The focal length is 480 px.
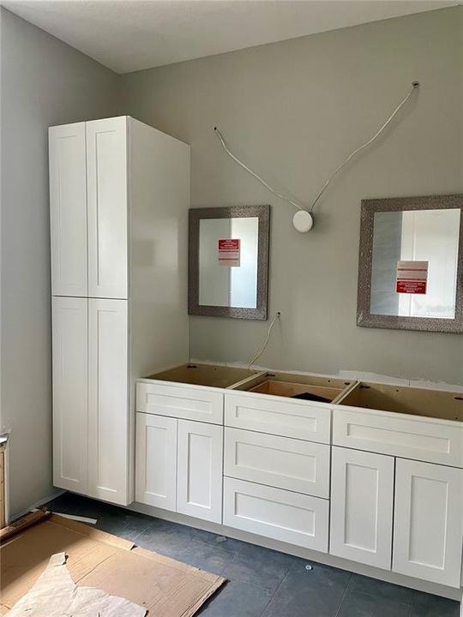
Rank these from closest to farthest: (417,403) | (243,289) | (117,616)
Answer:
(117,616) → (417,403) → (243,289)

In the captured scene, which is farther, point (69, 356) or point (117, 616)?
point (69, 356)

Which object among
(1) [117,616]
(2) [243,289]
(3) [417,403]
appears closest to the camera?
(1) [117,616]

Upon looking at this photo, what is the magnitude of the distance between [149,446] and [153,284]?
900 millimetres

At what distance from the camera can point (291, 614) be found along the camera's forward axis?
1.94 m

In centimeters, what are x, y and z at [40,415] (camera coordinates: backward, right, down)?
(-276, -110, 61)

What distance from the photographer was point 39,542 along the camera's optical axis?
2.38m

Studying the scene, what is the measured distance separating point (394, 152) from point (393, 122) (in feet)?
0.51

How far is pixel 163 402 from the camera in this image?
2568 mm

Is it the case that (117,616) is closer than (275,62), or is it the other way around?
(117,616)

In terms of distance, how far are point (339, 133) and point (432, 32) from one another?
24.9 inches

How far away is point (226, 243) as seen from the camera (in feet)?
9.62

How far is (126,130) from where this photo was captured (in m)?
2.48

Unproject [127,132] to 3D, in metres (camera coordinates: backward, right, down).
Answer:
(-2.48, -0.54, -0.91)

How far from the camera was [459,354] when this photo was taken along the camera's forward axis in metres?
2.39

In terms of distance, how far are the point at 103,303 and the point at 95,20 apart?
1.51 m

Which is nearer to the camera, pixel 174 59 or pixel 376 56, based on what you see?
pixel 376 56

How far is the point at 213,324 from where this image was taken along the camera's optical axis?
304 centimetres

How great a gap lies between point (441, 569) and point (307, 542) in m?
0.57

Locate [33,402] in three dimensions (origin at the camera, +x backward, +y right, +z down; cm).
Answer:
(-271, -112, 53)

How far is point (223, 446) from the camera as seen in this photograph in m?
2.41

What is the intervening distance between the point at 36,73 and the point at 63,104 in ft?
0.73

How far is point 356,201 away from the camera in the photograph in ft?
8.51
